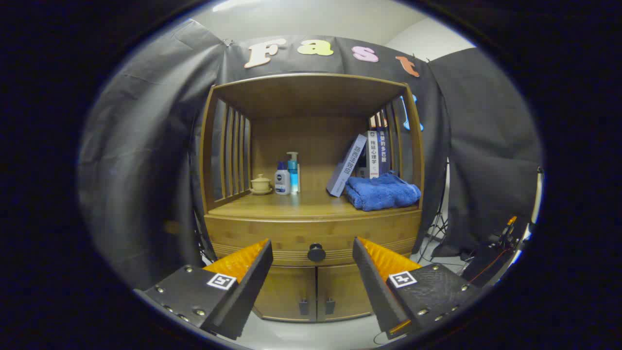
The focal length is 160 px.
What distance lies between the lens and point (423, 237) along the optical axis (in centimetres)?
101.2

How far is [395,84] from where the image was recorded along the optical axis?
30.7 centimetres

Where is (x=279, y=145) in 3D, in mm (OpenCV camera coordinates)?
(-155, -177, 656)

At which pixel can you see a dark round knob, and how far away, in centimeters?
(316, 253), 28.5 centimeters

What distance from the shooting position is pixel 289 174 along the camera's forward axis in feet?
1.910

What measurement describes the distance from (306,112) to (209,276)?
0.654 metres

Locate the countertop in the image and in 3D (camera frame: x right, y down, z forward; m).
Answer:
(287, 206), at (-0.073, 0.075, 0.411)

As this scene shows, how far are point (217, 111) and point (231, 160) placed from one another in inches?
18.54

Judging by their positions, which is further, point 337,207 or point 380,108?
point 380,108

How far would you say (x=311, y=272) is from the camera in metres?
0.330

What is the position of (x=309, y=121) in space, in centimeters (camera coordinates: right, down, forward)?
(-2.4, -30.1, 65.5)

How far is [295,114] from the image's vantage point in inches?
24.24

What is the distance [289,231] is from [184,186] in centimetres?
63.3

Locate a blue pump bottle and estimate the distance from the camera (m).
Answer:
(293,172), 0.595 m

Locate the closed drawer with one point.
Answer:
(291, 238)

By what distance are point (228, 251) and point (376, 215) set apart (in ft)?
1.195

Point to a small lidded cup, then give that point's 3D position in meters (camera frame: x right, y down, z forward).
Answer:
(261, 183), at (-0.198, 0.011, 0.566)

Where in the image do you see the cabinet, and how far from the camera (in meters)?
(311,228), 0.319 meters

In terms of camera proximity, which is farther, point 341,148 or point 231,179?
point 341,148

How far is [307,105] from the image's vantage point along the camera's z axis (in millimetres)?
511

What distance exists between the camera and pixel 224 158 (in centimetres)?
40.3

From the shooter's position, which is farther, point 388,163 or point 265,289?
point 388,163

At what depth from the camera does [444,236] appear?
3.028 feet
